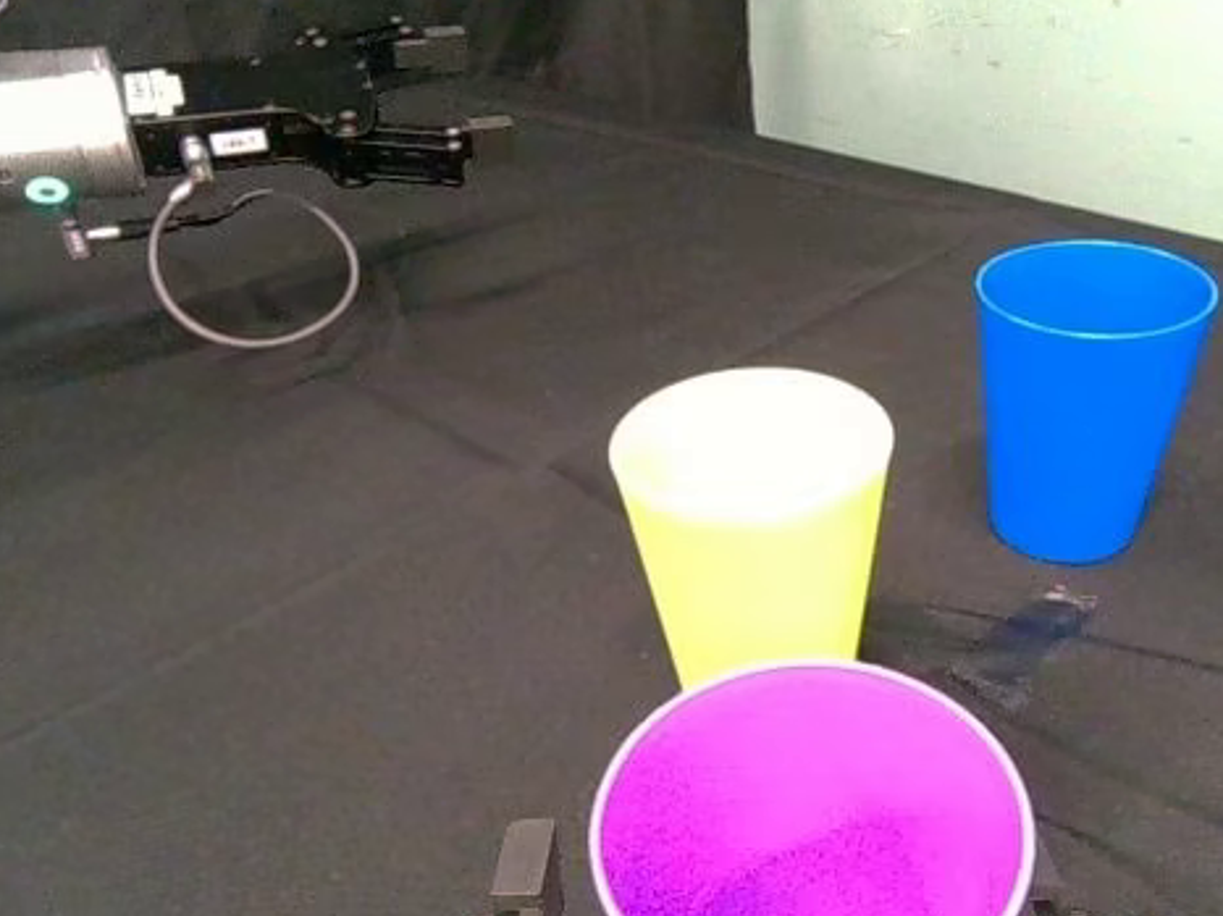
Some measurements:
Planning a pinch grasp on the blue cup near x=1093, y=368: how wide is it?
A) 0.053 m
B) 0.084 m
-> A
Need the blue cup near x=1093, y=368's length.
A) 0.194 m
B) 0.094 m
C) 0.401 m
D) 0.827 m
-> B
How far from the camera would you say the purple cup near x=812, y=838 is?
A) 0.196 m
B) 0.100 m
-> A
